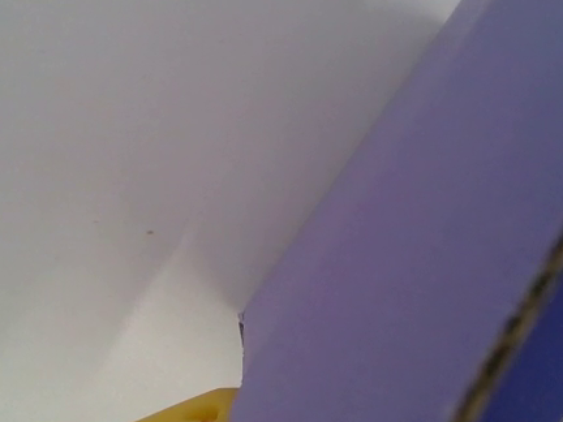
* **camera depth of the point at <228, 38> (inches):** 8.5
* **range to the point at <163, 44> (inches):** 8.3
* **depth of the point at <353, 5> (inches):** 8.7
* **depth of the point at <31, 241> (inches):** 8.0
* **camera depth of the point at <198, 172> (inches):** 8.3
